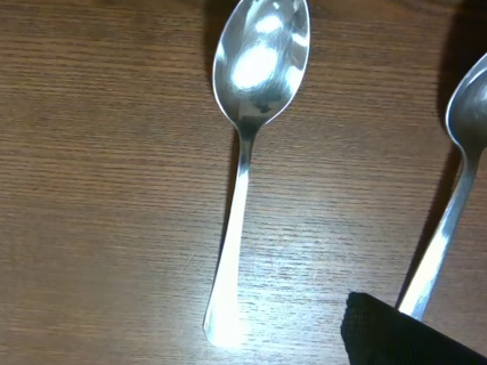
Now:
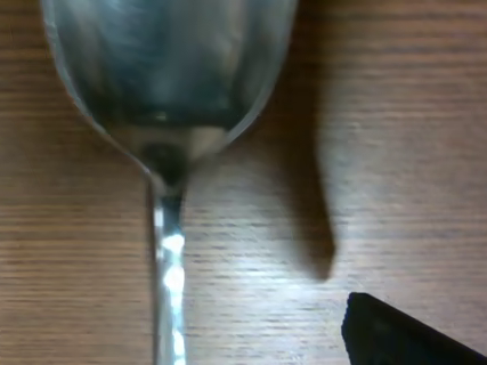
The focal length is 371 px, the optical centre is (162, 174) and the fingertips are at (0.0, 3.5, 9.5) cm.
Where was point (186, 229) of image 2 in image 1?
[251, 166]
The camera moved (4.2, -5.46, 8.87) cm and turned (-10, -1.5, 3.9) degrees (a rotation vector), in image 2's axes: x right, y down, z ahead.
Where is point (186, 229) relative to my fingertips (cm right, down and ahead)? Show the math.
In image 1: (251, 166)
Lens distortion: small
Without the rotation = (251, 166) rotated by (10, 1.5, -3.9) degrees = (260, 93)
Parallax in y = 93 - 229 = -136 px
Pixels from centre = 93 - 174 = -81 px
Depth = (focal length * move down - pixels from centre * move ahead) / parallax = (371 * (-5.46) - (-81) * 8.87) / (-136) = (-2025.66 - (-718.47)) / (-136) = -1307.19 / (-136) = 9.6 cm
Right of the camera = (x - centre x) * depth / focal length = (186 - 162) * 9.6 / 371 = 0.6 cm
Down from the camera = (y - centre y) * depth / focal length = (229 - 174) * 9.6 / 371 = 1.4 cm
Offset = (right, down, depth) - fingertips = (0.6, 1.4, 9.6) - (0.0, 3.5, 9.5) = (0.6, -2.1, 0.1) cm
If I closed now, would that point be between the fingertips? no
